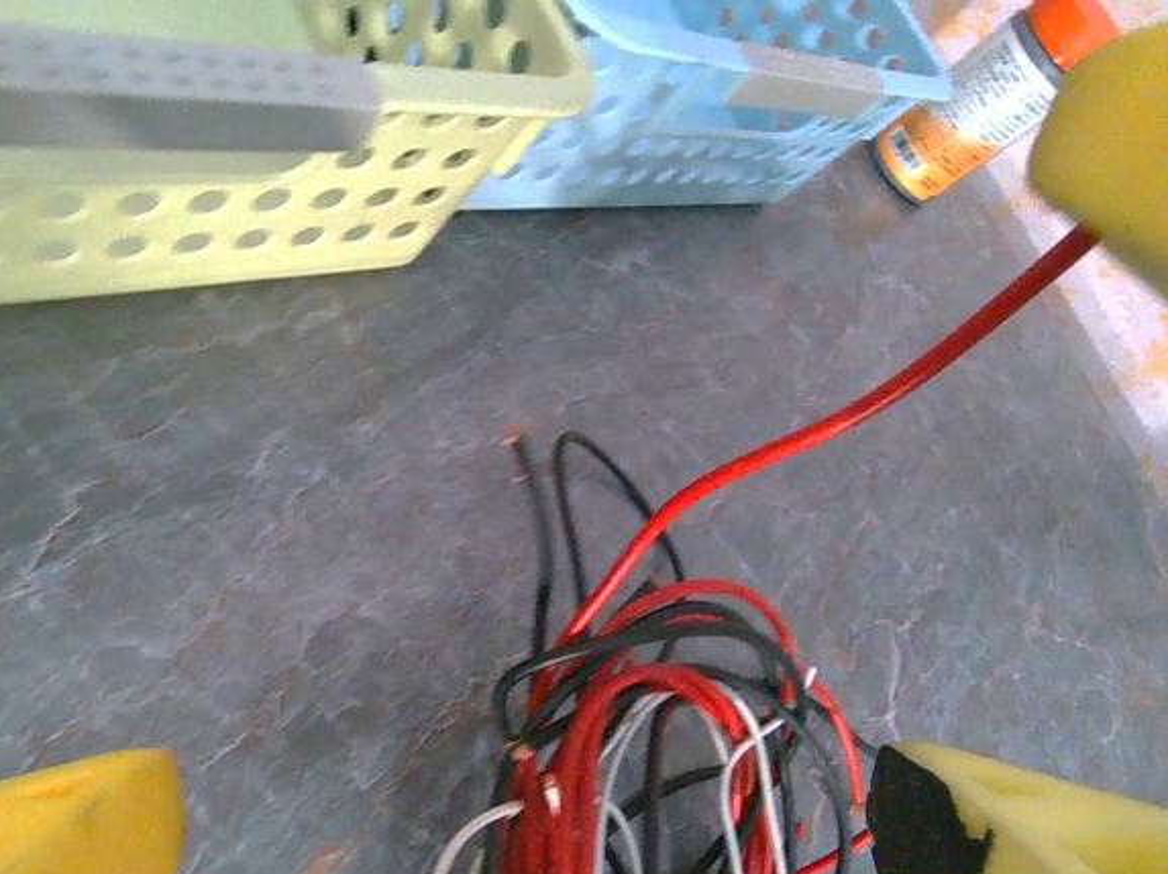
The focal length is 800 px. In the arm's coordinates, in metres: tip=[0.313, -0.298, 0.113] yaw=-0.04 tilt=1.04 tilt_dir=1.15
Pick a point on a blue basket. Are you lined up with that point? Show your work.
Blue basket: pixel (730, 100)
Where the gripper would land if lowered vertically: (279, 840)
Error right in the picture ≈ 0.086 m
Error up in the picture ≈ 0.201 m
Picture right, in the arm's axes = (cos(yaw), sin(yaw)) = (cos(-0.04), sin(-0.04)) = (0.999, -0.040)
Picture up, in the arm's axes = (-sin(yaw), cos(yaw)) = (0.040, 0.999)
Move = error right * picture right + error up * picture up = 0.086 * (0.999, -0.040) + 0.201 * (0.040, 0.999) = (0.094, 0.197) m
Target = tip + move = (0.313, -0.298) + (0.094, 0.197) = (0.407, -0.101) m
Distance to move = sqrt(0.094^2 + 0.197^2) = 0.218 m
Lined up (within 0.02 m)? 0.218 >= 0.02, so no
